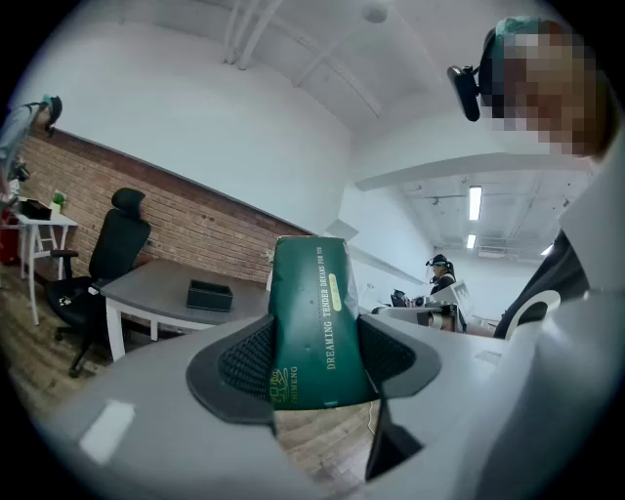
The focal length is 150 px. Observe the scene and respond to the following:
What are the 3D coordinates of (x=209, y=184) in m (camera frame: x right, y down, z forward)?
(-0.804, -0.498, 0.950)

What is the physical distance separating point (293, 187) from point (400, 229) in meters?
2.452

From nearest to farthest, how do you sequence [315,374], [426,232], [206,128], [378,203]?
[315,374], [206,128], [378,203], [426,232]

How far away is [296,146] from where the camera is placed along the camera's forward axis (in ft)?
4.402

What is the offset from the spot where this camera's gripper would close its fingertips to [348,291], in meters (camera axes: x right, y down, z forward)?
(0.016, -0.024, -0.013)

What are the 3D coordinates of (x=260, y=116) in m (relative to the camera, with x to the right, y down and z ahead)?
(-0.507, -1.259, 1.082)

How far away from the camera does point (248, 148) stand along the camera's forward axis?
1081 millimetres

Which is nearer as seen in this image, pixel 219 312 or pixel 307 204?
pixel 219 312

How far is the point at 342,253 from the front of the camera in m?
0.109

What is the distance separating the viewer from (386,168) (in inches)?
50.34

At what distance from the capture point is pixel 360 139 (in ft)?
5.545

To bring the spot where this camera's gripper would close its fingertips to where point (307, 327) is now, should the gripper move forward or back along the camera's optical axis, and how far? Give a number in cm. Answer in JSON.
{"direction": "back", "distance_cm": 2.6}

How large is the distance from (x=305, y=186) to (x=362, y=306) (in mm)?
1539

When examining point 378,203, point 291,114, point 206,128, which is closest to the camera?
point 206,128

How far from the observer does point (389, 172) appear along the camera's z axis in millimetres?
1244

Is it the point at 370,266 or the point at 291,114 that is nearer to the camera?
the point at 291,114

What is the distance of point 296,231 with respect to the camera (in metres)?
1.583

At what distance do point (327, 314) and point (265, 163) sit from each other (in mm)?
1433

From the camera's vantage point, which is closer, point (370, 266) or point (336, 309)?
point (336, 309)

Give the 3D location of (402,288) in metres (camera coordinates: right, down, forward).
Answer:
(2.282, 1.031, 3.358)

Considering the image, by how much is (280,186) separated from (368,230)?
1.421 meters

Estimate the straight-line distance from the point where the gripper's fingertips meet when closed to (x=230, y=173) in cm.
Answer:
132.3

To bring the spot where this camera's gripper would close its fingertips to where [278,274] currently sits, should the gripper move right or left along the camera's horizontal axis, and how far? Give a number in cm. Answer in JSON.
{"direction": "left", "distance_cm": 3.2}

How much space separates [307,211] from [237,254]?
790mm

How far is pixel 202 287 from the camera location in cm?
61.9

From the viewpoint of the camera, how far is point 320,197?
1563mm

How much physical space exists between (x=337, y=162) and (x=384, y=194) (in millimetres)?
1164
